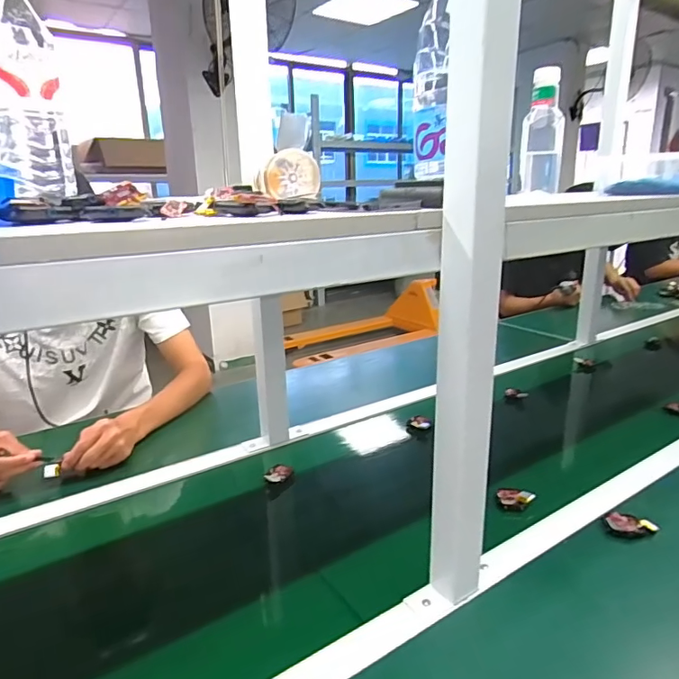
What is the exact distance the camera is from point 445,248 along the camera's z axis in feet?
1.526

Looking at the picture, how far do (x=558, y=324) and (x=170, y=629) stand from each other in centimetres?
131.7

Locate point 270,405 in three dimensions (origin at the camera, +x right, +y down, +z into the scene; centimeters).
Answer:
(-11.8, 11.3, 86.5)

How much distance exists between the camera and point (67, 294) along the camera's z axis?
0.306 meters

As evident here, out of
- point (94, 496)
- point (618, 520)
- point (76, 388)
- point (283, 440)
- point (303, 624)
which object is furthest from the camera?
point (76, 388)

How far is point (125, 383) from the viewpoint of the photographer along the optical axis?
1104 mm

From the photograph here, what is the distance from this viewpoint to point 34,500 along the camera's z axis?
78.4 centimetres

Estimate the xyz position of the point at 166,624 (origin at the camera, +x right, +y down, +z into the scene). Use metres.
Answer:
(-0.322, 0.530, 0.940)

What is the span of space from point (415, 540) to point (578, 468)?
36.50 inches

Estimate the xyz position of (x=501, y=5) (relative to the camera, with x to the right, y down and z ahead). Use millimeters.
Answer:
(124, -256, 389)

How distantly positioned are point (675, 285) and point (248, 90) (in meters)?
1.583

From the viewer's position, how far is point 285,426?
34.67 inches

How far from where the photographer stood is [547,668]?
1.544 ft

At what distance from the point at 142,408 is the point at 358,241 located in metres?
0.631

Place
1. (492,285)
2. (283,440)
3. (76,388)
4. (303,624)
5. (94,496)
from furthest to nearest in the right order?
(76,388) → (283,440) → (94,496) → (303,624) → (492,285)

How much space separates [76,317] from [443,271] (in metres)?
0.308

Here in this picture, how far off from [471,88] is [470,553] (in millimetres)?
446

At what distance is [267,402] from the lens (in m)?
0.863

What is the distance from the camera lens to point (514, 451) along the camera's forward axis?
1.023m

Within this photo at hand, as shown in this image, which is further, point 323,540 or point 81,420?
point 81,420

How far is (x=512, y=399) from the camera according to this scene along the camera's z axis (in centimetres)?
101.6

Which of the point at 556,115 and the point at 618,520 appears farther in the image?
the point at 556,115

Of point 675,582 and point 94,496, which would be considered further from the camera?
point 94,496
